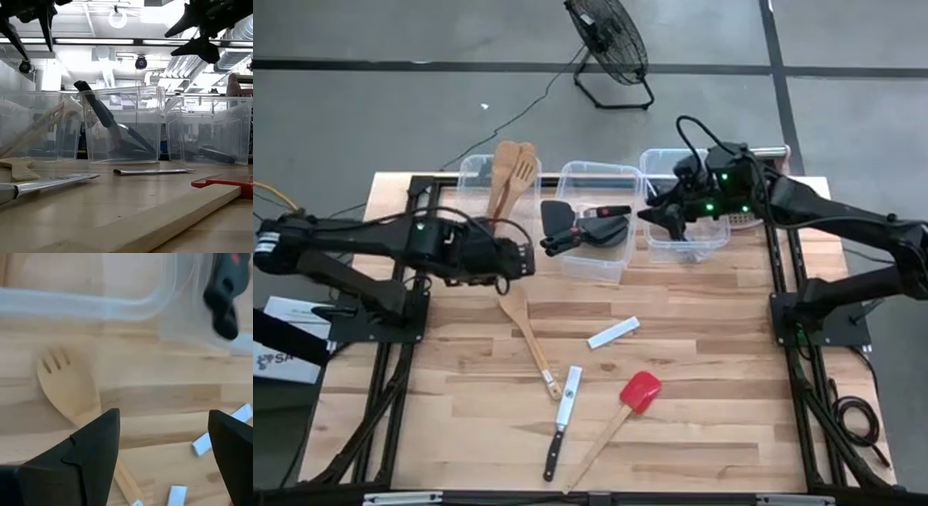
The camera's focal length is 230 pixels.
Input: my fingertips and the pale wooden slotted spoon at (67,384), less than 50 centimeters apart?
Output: Yes
